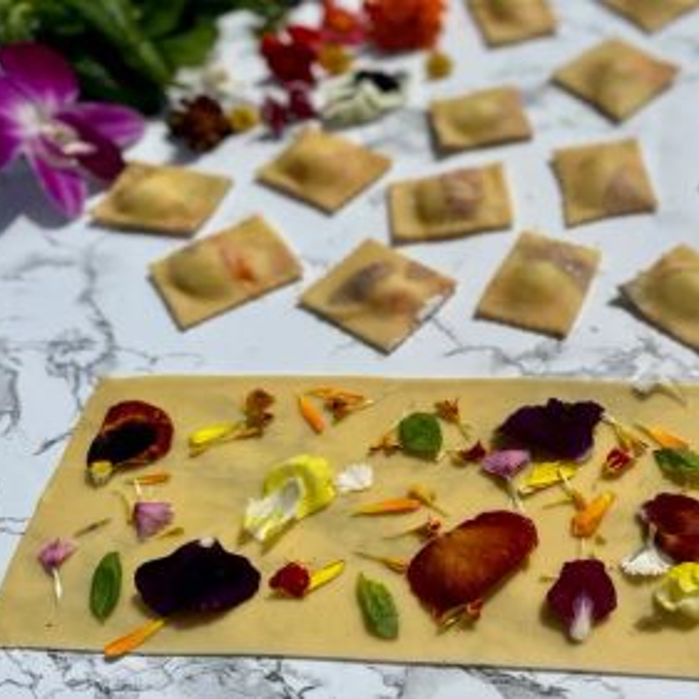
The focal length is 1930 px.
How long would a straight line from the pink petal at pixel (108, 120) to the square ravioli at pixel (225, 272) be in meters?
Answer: 0.091
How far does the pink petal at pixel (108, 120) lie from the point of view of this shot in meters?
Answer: 0.720
